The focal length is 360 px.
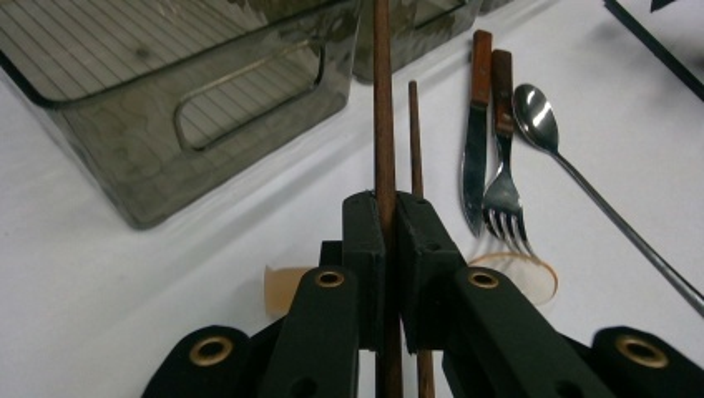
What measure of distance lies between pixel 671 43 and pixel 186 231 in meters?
0.47

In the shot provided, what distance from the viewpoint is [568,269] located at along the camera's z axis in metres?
0.19

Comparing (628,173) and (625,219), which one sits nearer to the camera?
(625,219)

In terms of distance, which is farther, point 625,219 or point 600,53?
point 600,53

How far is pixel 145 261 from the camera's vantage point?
16.6 cm

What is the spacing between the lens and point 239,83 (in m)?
0.16

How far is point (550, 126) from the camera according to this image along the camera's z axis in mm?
244

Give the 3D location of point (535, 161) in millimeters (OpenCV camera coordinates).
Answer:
(121, -25, 237)

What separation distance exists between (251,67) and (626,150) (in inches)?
10.33

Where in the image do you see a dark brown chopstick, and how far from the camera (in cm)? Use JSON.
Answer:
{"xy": [382, 100], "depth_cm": 13.1}

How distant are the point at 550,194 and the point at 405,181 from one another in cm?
9.2

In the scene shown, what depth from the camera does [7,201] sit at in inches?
6.86

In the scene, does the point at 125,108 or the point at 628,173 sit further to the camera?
the point at 628,173

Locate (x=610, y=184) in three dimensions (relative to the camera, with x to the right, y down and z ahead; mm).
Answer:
(169, -9, 234)

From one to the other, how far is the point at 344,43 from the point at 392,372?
0.17 metres

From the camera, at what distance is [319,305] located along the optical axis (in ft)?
0.21

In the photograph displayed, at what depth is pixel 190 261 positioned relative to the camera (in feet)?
0.55

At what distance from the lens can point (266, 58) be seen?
161 millimetres
